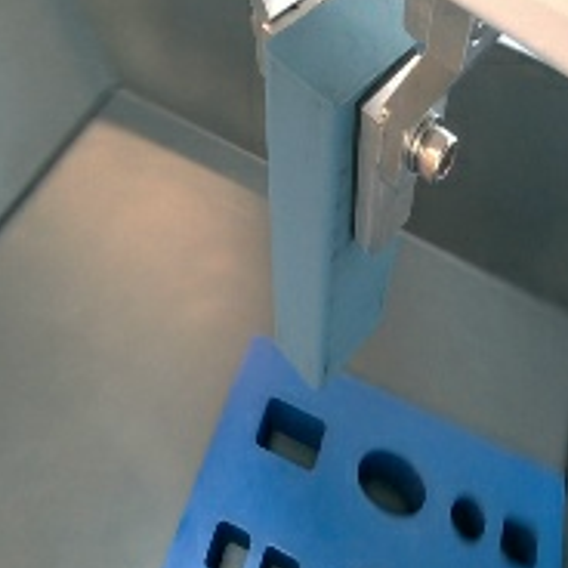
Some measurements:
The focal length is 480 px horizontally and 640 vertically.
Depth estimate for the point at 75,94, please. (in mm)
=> I'd say 520 mm.
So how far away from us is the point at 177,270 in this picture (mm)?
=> About 445 mm.
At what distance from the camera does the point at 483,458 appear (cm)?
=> It's roughly 31.6 cm from the lens.
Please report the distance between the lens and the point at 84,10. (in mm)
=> I'd say 508 mm.
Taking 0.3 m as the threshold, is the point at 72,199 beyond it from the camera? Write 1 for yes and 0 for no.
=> 1
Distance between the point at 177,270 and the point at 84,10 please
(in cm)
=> Close to 23.8 cm.
